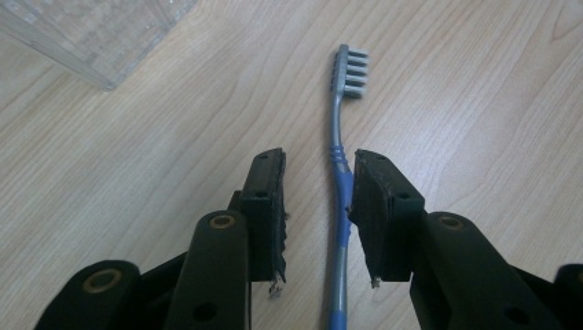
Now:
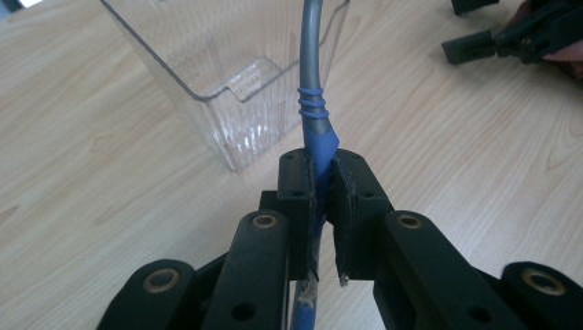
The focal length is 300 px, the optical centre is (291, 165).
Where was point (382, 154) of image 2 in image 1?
[323, 40]
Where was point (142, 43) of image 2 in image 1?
out of view
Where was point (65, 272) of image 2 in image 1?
out of view
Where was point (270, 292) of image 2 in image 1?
on the gripper
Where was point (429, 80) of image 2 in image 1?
out of view
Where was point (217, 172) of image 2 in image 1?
[79, 94]
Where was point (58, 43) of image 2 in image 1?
out of view
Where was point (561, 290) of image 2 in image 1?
on the gripper
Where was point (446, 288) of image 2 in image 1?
on the gripper
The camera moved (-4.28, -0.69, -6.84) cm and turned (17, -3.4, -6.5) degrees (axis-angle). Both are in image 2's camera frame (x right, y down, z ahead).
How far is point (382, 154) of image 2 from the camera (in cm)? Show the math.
Match in image 1: (323, 40)
Lens distortion: small
Without the rotation = (323, 40) rotated by (-17, 3.4, 6.5) degrees = (347, 140)
Disparity in x = 347 - 382 = -35 px
Pixels from centre = 347 - 291 = 56 px
Depth = (focal length * move right - pixels from centre * move ahead) / disparity = (300 * (-4.28) - 56 * (-6.84)) / (-35) = (-1284 - (-383.04)) / (-35) = -900.96 / (-35) = 25.7 cm
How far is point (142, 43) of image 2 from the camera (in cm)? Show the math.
Match in image 1: out of view, so can't triangulate
Estimated depth ~ 15.0 cm
